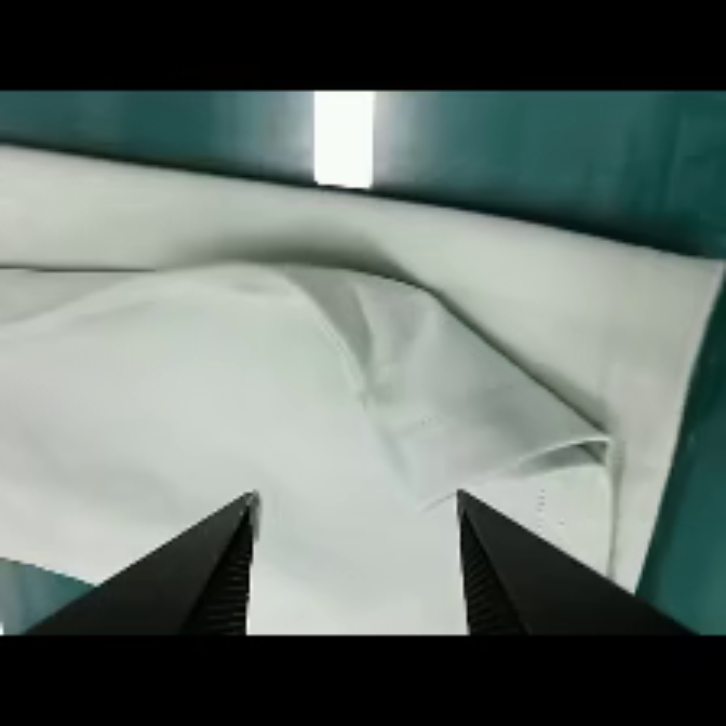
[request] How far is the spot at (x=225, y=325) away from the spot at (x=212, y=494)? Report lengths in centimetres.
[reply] I get 7.3 cm.
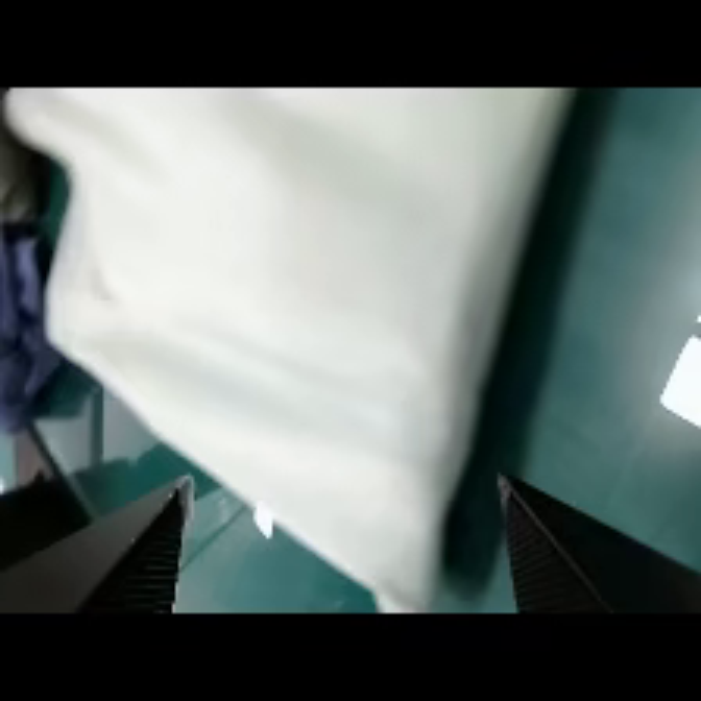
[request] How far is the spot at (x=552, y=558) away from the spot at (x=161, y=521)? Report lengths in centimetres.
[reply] I get 7.6 cm.
